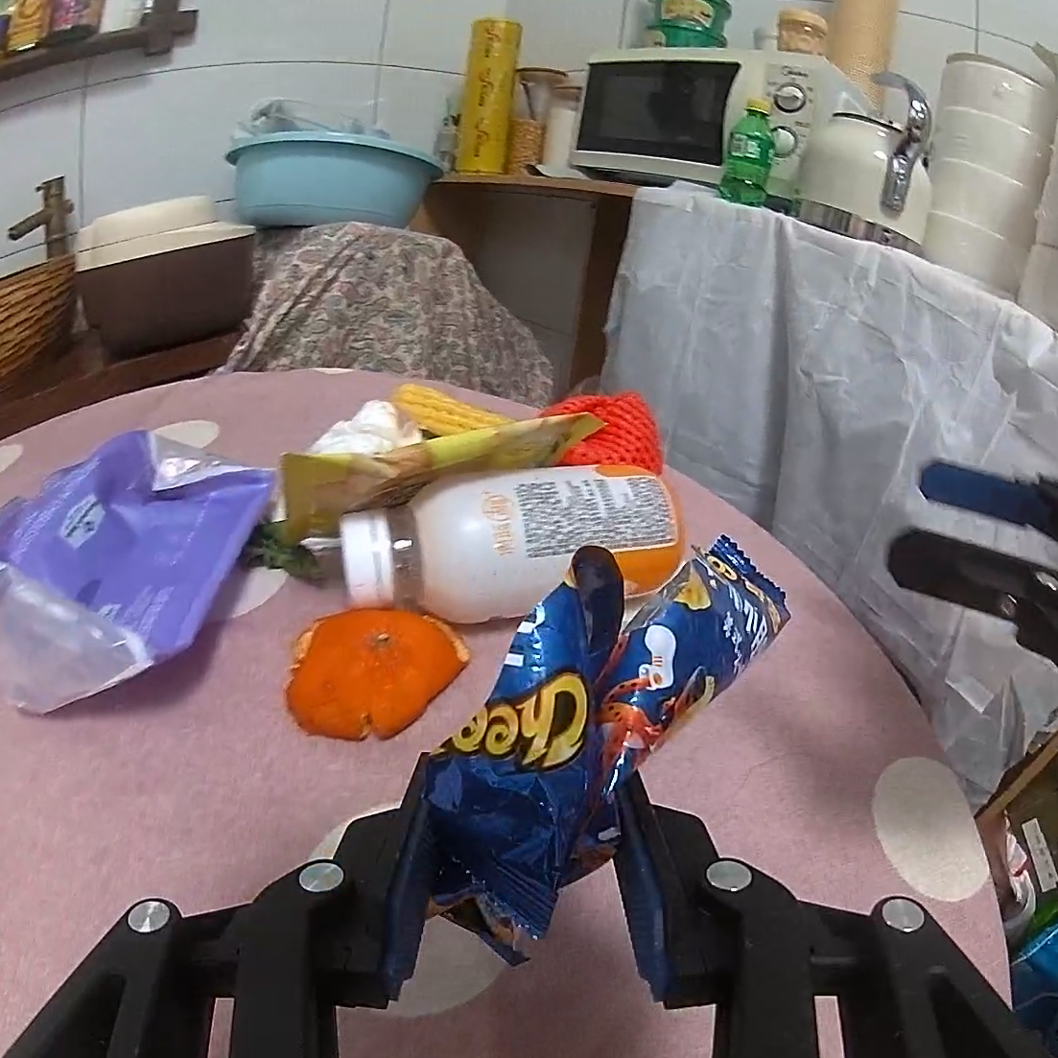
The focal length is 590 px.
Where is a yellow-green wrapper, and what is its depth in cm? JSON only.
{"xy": [420, 473], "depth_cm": 20.2}
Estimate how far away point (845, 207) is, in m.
0.466
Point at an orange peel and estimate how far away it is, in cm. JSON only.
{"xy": [375, 678], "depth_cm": 19.7}
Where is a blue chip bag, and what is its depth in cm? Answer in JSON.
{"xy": [583, 732], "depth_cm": 8.8}
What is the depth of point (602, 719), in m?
0.098
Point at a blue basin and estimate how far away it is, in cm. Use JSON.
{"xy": [334, 170], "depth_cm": 60.6}
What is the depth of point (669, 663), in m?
0.100
